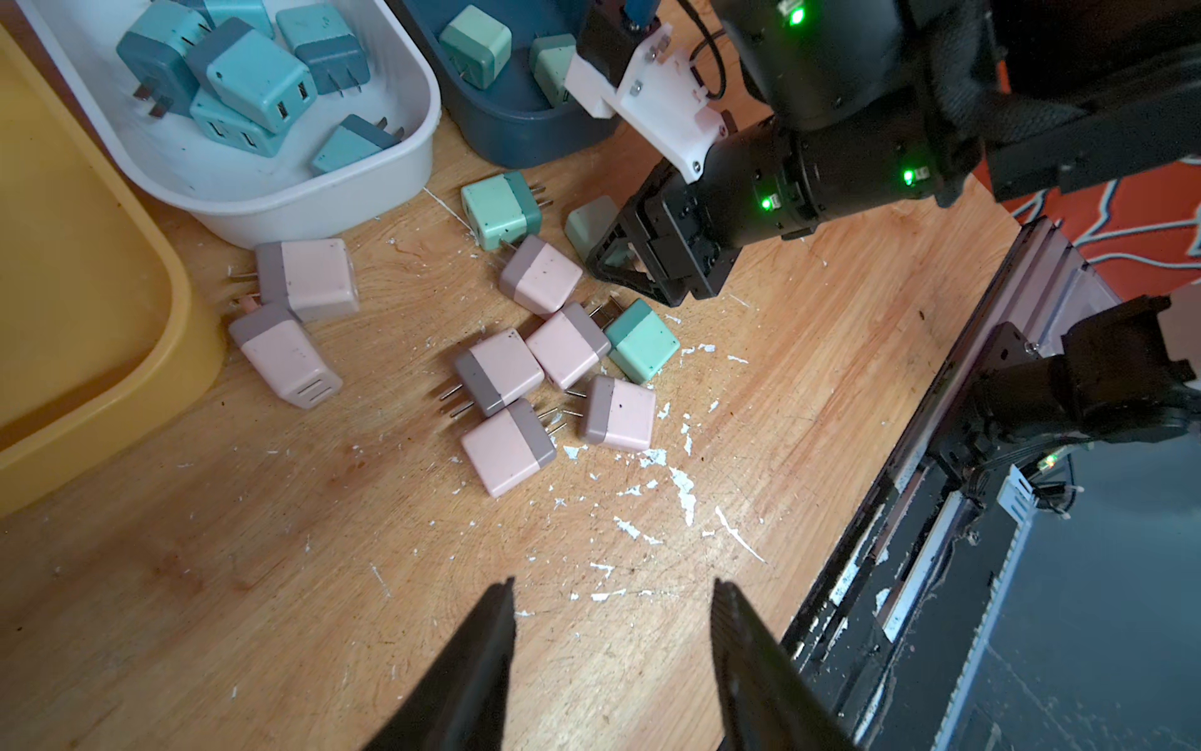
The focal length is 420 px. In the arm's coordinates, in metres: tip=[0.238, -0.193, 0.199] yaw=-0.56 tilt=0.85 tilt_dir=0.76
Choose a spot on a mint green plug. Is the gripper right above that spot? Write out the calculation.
Mint green plug: pixel (644, 342)
Where the gripper would land: (526, 552)
Error right in the image ~ 0.071 m
Error up in the image ~ 0.127 m
Image right, in the arm's axes = (cos(yaw), sin(yaw)) = (cos(-0.56), sin(-0.56)) = (0.847, -0.531)
Image up, in the arm's axes = (-sin(yaw), cos(yaw)) = (0.531, 0.847)
Move = error right * image right + error up * image up = 0.071 * (0.847, -0.531) + 0.127 * (0.531, 0.847) = (0.128, 0.070) m
Target = tip + move = (0.238, -0.193) + (0.128, 0.070) = (0.366, -0.123) m
Length of the move = sqrt(0.128**2 + 0.070**2) = 0.146 m
Lined up (within 0.02 m)? 0.146 >= 0.02, so no
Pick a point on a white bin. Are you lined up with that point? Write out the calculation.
White bin: pixel (277, 209)
Where the gripper would land: (526, 552)
Error right in the image ~ -0.146 m
Error up in the image ~ 0.162 m
Image right, in the arm's axes = (cos(yaw), sin(yaw)) = (cos(-0.56), sin(-0.56)) = (0.847, -0.531)
Image up, in the arm's axes = (-sin(yaw), cos(yaw)) = (0.531, 0.847)
Move = error right * image right + error up * image up = -0.146 * (0.847, -0.531) + 0.162 * (0.531, 0.847) = (-0.038, 0.215) m
Target = tip + move = (0.238, -0.193) + (-0.038, 0.215) = (0.200, 0.022) m
Length of the move = sqrt((-0.038)**2 + 0.215**2) = 0.218 m
Lined up (within 0.02 m)? 0.218 >= 0.02, so no
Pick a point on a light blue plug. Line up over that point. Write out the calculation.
Light blue plug: pixel (222, 123)
Where the gripper would land: (526, 552)
Error right in the image ~ -0.203 m
Error up in the image ~ 0.234 m
Image right, in the arm's axes = (cos(yaw), sin(yaw)) = (cos(-0.56), sin(-0.56)) = (0.847, -0.531)
Image up, in the arm's axes = (-sin(yaw), cos(yaw)) = (0.531, 0.847)
Move = error right * image right + error up * image up = -0.203 * (0.847, -0.531) + 0.234 * (0.531, 0.847) = (-0.048, 0.306) m
Target = tip + move = (0.238, -0.193) + (-0.048, 0.306) = (0.190, 0.113) m
Length of the move = sqrt((-0.048)**2 + 0.306**2) = 0.310 m
Lined up before moving (within 0.02 m)? 0.310 >= 0.02, so no
